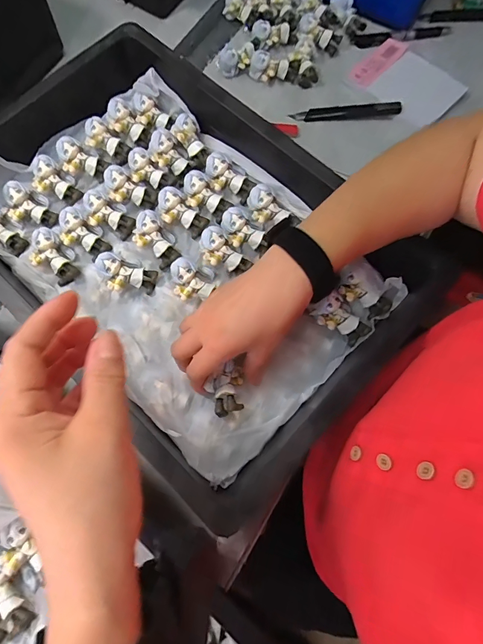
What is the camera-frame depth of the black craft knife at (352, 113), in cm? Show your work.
Edges: (290, 118), (402, 109)
True size parallel to the image plane ≈ 14.6 cm
Size in the image = √((402 - 290)² + (118 - 109)²) = 112 px
Focal length ≈ 370 px
Distance from the camera = focal length × true size / size in the image = 370 × 14.6 / 112 = 48.2 cm
